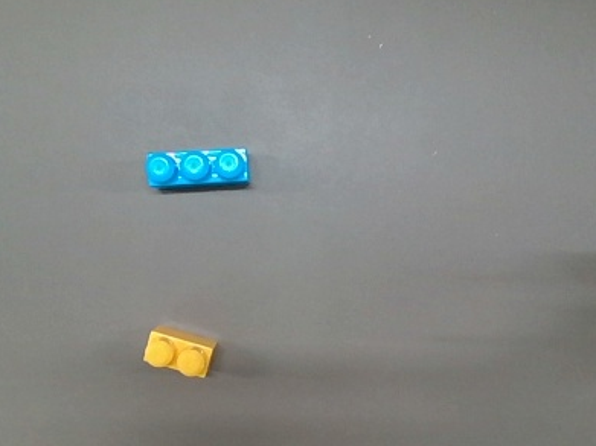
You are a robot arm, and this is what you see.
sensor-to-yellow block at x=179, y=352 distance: 554 mm
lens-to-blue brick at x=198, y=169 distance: 549 mm
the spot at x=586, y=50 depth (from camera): 610 mm
